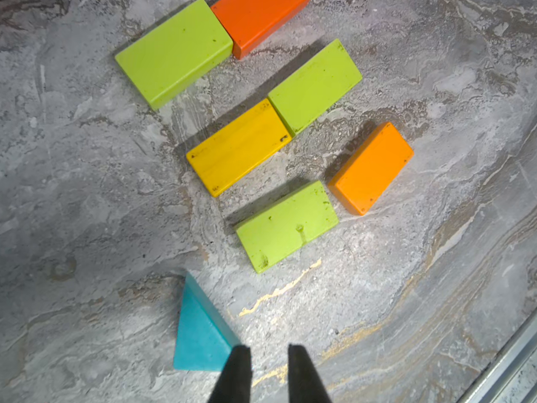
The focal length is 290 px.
[request] How wide do my fingers need to spread to hold the orange block at [374, 165], in inches?
[reply] 1.2
[request] Quick question, how long is the orange block at [374, 165], in inches?
[reply] 2.3
[request] Estimate the physical length of the yellow brick at [244, 144] from the picture. [inches]
[reply] 2.3
[request] How big is the green brick at [329, 75] along its longest side, in inches?
[reply] 2.3
